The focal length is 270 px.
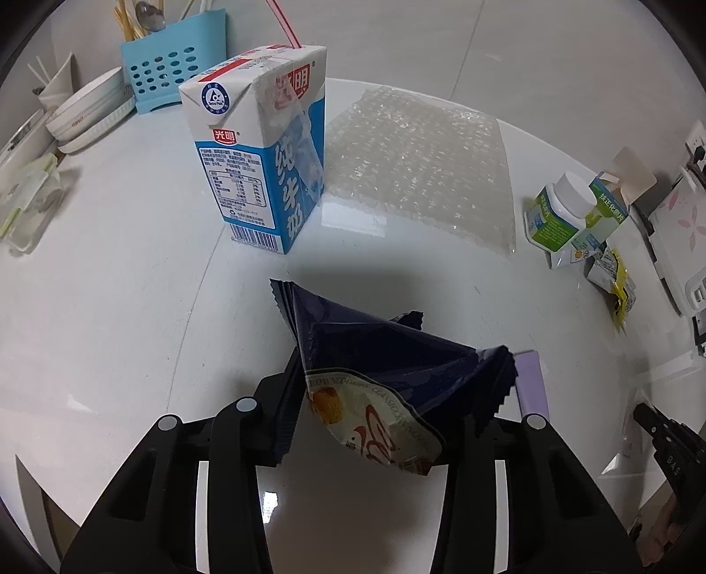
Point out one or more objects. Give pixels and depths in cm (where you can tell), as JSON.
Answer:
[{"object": "bubble-wrap sheet", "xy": [424, 164], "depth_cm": 22.0}, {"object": "milk carton", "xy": [260, 155], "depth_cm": 9.7}, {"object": "dark blue cookie wrapper", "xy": [397, 349], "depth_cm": 7.3}, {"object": "white table", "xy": [110, 309]}]

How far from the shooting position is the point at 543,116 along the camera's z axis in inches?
10.92

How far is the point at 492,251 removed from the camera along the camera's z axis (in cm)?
18.6

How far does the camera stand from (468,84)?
10.86 inches

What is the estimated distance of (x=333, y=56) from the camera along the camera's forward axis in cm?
27.1

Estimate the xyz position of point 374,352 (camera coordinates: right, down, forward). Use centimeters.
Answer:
(0.7, 1.7, 7.4)

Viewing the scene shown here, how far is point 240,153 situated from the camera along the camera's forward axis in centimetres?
9.9

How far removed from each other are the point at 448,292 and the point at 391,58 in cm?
33.0

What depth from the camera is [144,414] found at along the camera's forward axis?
110 mm

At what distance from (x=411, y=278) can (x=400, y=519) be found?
0.468 ft

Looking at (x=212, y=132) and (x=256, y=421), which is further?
(x=212, y=132)

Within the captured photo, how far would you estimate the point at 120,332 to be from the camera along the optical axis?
0.13 meters

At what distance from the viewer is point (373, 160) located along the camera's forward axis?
214 millimetres

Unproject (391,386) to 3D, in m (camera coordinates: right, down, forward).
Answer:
(0.011, 0.025, 0.068)

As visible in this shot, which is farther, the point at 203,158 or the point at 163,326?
the point at 163,326

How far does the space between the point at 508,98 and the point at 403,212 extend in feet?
1.02

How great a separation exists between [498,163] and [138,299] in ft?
1.16
